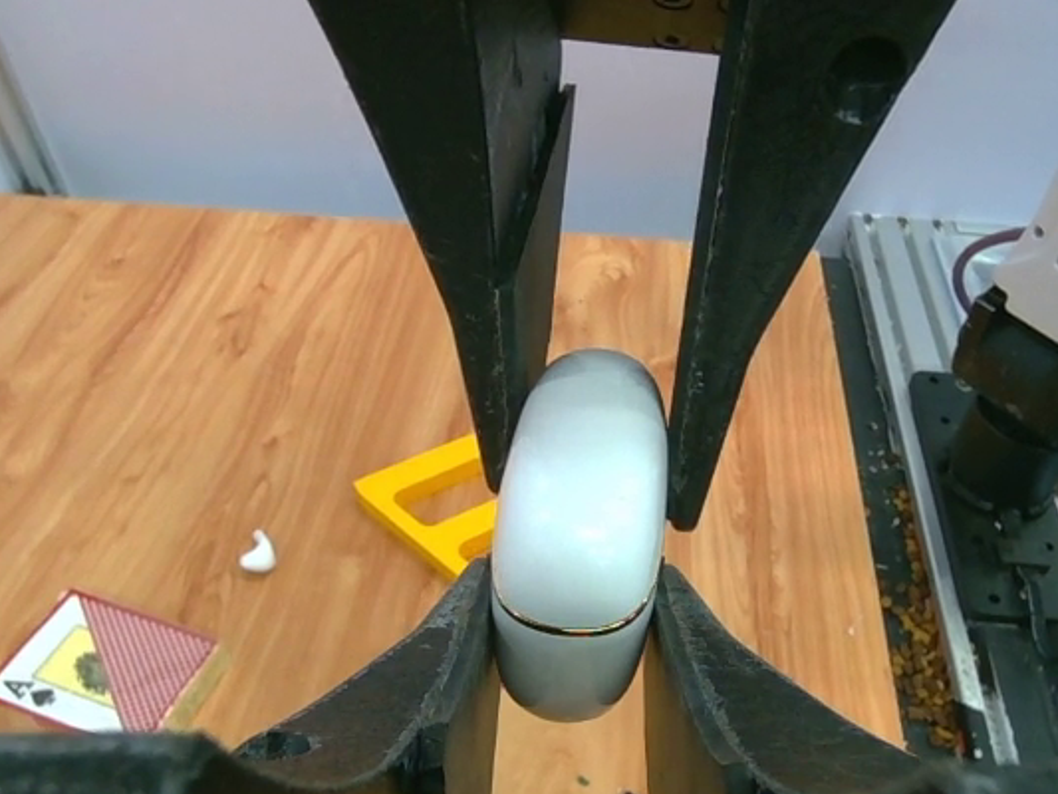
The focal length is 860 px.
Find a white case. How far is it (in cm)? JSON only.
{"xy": [578, 529], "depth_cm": 10.9}
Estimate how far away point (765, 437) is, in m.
0.56
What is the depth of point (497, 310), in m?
0.12
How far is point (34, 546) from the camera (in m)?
0.48
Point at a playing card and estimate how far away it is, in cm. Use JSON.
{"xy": [98, 660], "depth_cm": 41.2}
